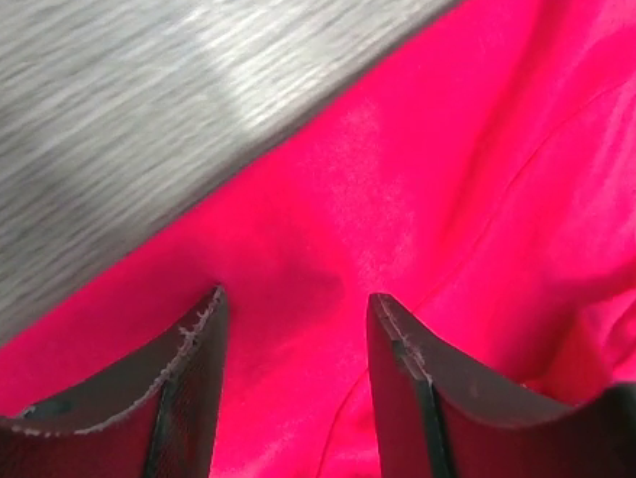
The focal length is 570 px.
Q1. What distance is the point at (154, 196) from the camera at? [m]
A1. Roughly 0.14 metres

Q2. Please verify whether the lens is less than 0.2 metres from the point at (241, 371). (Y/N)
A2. Y

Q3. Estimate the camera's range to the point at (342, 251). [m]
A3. Roughly 0.16 metres

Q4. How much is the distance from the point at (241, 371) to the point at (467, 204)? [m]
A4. Roughly 0.08 metres

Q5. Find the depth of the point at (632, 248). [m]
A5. Roughly 0.22 metres

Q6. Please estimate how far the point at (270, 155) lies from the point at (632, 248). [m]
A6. Roughly 0.16 metres

